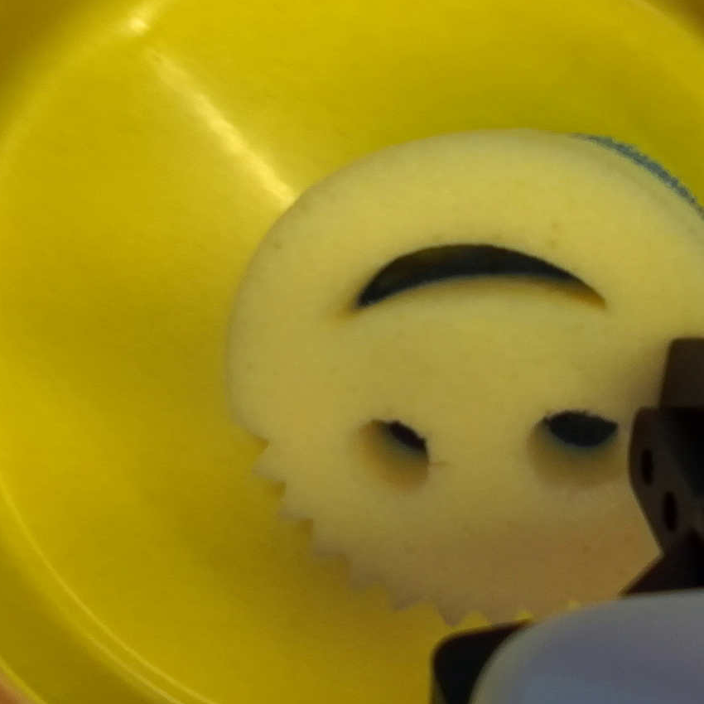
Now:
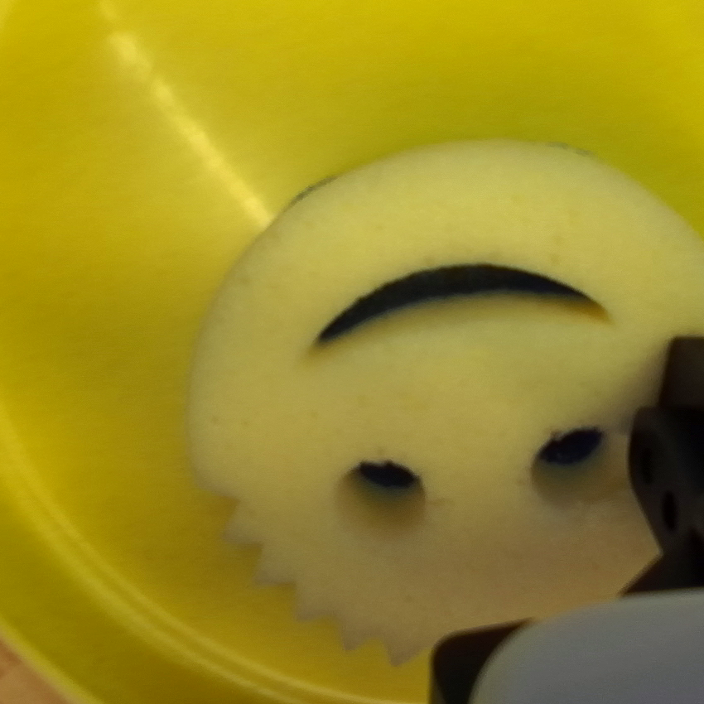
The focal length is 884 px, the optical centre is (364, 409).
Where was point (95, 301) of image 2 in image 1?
[86, 401]
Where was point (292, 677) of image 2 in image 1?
out of view
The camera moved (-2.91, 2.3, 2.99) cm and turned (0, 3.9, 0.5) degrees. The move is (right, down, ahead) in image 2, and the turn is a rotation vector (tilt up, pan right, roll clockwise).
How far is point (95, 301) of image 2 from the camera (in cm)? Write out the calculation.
In image 1: (86, 401)
Lens distortion: small
With the camera's turn undone = (86, 401) rotated by (0, -3.9, -0.5) degrees = (18, 404)
Shift in y = 404 - 301 = 103 px
Pixels from centre = 404 - 409 = -5 px
Depth = (focal length × move down - pixels from centre × move ahead) / shift = (884 × 2.3 - (-5) × 2.99) / 103 = (2033.2 - (-14.95)) / 103 = 2048.15 / 103 = 19.9 cm
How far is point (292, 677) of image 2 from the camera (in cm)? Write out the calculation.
In image 1: out of view, so can't triangulate
Depth by eye ≈ 23.1 cm
